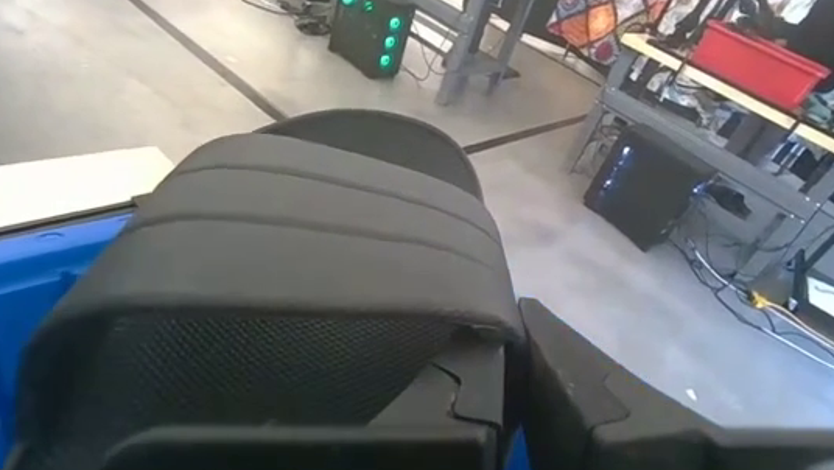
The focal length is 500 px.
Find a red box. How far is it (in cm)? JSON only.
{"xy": [774, 73], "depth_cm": 228.7}
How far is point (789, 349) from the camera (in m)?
2.39
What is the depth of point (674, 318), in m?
2.26
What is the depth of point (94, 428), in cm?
9.0
